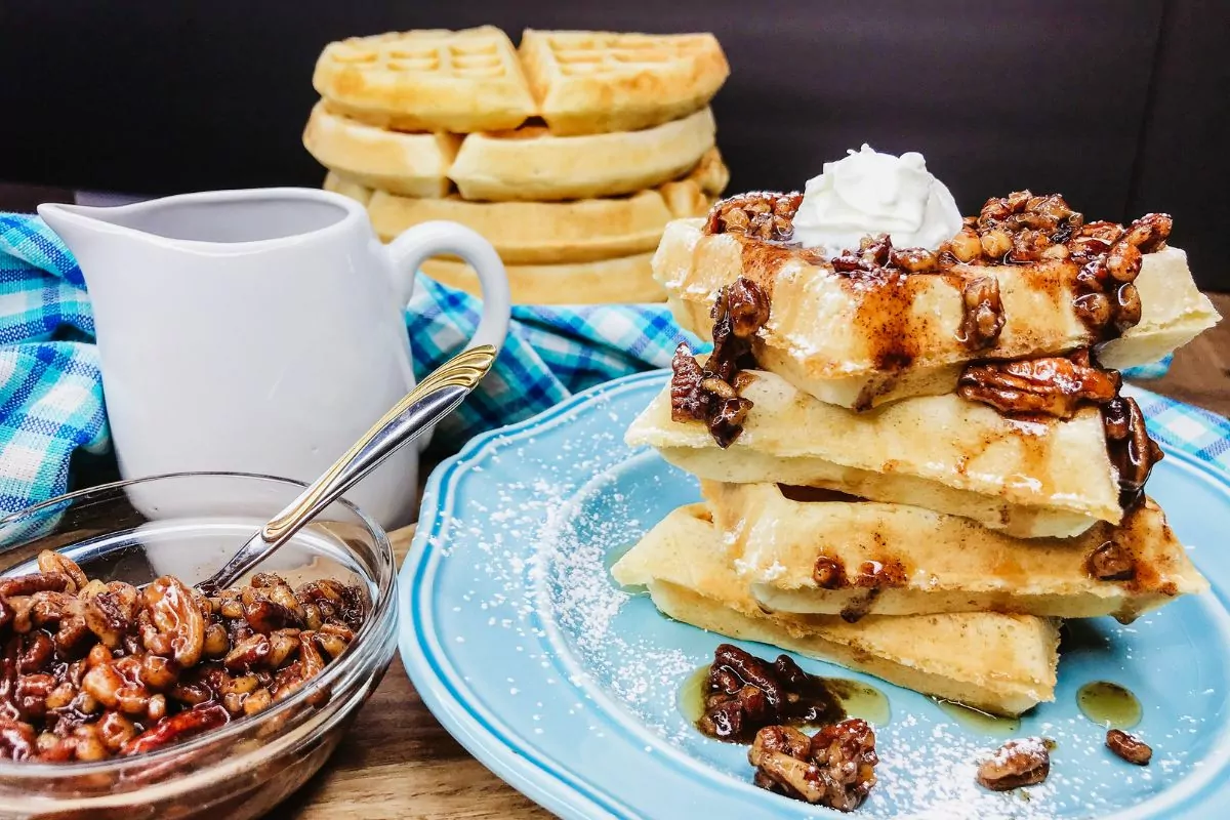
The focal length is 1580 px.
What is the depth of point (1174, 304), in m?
0.351
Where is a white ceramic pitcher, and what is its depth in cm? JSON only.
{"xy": [259, 328], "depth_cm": 36.6}
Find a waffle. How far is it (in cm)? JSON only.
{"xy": [909, 314], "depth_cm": 33.3}
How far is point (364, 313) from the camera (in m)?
0.383
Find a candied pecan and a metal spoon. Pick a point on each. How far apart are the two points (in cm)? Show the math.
Candied pecan: at (1038, 385), depth ~ 34.1 cm
Metal spoon: at (362, 457), depth ~ 36.6 cm
Difference in the image plane ~ 15.1 cm
Depth difference = 36.6 - 34.1 = 2.5 cm
Straight-line distance = sqrt(difference in the image plane**2 + depth difference**2) = sqrt(15.1**2 + 2.5**2) = 15.3 cm
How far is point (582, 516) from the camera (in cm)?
41.4
